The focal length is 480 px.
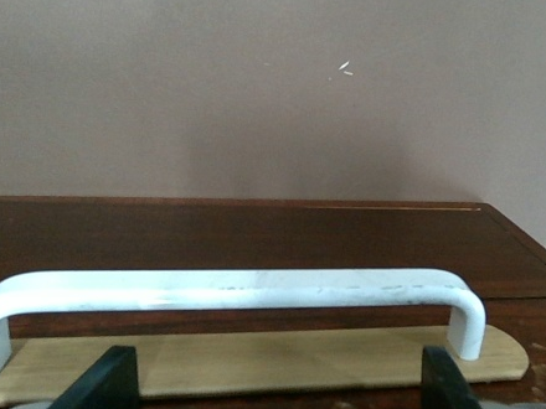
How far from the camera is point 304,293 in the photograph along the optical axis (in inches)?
5.96

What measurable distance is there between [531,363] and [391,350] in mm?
56

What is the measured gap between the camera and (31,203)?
29.0 cm

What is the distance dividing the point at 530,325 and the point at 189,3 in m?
0.234

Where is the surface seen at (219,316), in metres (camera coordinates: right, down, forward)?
(-0.021, 0.044, 0.191)

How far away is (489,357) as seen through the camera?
169mm

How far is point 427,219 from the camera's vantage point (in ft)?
0.978

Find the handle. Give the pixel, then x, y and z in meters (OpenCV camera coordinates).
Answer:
[226,290], at (-0.014, 0.026, 0.149)

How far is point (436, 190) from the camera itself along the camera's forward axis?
32.0 cm

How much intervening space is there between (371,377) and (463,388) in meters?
0.042

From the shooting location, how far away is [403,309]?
204 mm

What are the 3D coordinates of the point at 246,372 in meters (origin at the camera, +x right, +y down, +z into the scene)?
(-0.008, 0.055, 0.160)

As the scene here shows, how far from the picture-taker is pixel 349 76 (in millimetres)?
285

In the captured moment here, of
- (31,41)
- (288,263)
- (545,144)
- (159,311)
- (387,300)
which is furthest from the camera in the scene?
(545,144)

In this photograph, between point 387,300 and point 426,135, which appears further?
point 426,135

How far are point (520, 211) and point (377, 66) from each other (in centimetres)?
15.2

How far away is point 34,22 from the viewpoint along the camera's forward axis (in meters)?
0.263

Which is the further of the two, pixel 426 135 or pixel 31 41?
pixel 426 135
